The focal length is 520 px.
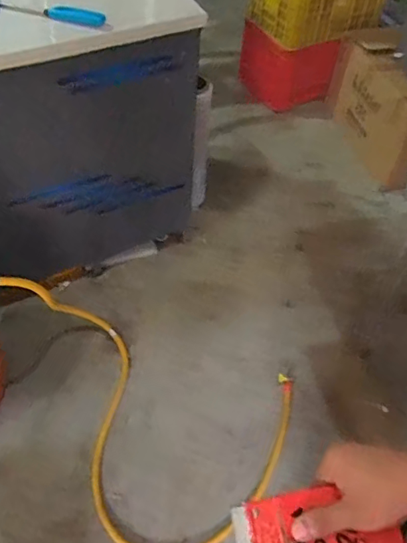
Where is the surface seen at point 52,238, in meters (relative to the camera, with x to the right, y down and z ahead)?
(-0.486, -0.106, 1.658)

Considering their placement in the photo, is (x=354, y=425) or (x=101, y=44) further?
(x=354, y=425)

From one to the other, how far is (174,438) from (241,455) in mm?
197

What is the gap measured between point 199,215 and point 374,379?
2.723ft

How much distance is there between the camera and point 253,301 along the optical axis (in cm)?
189.2

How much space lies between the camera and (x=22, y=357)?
5.809ft

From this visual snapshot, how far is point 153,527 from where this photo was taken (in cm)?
140.2

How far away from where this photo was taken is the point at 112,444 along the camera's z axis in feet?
4.838

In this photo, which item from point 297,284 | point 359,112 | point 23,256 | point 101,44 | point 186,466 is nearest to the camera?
point 101,44

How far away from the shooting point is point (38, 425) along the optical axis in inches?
56.08

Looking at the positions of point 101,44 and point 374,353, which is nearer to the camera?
point 101,44

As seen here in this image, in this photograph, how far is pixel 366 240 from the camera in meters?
1.916

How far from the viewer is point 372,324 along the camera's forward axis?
177.2cm

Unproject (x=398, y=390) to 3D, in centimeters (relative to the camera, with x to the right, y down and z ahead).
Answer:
(59.3, 35.9, 161.8)

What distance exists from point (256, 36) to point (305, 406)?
156.5cm

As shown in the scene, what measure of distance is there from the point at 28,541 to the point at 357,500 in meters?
1.068

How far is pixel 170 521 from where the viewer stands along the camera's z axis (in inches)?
56.03

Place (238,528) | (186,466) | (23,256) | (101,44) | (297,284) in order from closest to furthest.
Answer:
(238,528) < (101,44) < (186,466) < (23,256) < (297,284)

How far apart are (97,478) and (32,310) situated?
1.961 ft

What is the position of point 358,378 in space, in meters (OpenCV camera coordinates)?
(0.482, 0.329, 1.645)

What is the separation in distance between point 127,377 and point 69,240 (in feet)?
1.660

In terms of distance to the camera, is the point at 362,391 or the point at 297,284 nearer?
the point at 362,391

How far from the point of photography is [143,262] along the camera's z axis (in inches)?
73.46
